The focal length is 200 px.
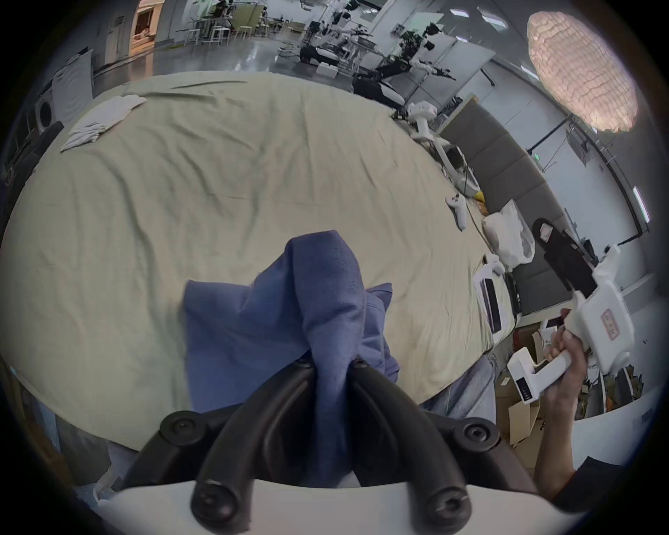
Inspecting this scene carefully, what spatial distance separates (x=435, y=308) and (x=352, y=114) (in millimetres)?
625

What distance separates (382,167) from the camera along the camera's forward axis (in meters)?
0.436

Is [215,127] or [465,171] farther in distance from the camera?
[465,171]

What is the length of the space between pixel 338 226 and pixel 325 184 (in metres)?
0.089

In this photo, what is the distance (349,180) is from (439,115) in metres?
2.866

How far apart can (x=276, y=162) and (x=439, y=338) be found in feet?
1.401

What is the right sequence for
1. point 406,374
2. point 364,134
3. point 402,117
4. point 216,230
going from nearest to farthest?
point 216,230
point 406,374
point 364,134
point 402,117

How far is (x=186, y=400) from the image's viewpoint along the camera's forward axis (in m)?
0.139

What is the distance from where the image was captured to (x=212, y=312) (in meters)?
0.168

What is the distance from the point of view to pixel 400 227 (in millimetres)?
371

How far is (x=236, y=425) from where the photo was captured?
0.044 metres

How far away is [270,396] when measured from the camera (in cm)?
6.1

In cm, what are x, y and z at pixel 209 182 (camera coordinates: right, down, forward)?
(-18.7, -12.8, 23.8)

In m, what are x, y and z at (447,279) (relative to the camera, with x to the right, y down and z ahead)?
(0.242, 0.024, 0.382)

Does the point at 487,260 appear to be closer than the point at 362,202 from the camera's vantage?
No

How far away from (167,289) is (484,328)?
2.053 feet

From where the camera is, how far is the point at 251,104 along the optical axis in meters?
0.350

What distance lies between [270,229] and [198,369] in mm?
195

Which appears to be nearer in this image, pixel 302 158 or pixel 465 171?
pixel 302 158

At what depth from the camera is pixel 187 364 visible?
15.6 cm

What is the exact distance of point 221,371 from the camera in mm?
162

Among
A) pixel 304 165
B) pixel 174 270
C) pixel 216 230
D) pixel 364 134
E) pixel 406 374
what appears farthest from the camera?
pixel 364 134

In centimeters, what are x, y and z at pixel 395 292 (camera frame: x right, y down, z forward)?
(9.6, 3.9, 30.5)
